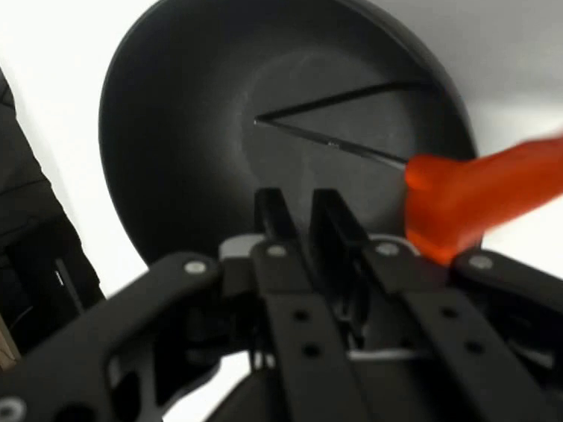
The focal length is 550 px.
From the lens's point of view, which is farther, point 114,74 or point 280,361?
point 114,74

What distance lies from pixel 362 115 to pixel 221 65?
0.074m

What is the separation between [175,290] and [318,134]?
169mm

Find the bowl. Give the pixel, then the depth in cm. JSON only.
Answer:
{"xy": [180, 107], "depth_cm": 28.5}

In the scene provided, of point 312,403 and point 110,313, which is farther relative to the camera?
point 110,313

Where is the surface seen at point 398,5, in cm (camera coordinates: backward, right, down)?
(-23.1, 4.7, -8.4)

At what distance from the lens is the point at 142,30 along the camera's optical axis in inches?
9.53

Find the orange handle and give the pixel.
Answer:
(486,192)

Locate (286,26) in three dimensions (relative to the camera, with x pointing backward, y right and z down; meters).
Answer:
(-0.239, 0.002, -0.080)

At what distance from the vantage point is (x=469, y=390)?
3.19 inches

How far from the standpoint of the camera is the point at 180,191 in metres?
0.306

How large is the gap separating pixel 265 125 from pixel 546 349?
0.622 feet

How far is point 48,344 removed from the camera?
0.295ft

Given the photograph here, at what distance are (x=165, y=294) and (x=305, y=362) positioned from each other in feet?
0.116

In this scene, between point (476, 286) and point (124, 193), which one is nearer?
point (476, 286)

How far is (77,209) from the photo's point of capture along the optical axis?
17.46 inches

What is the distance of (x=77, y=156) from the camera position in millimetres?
408

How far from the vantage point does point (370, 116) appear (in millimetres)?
245

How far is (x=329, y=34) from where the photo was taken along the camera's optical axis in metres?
0.235
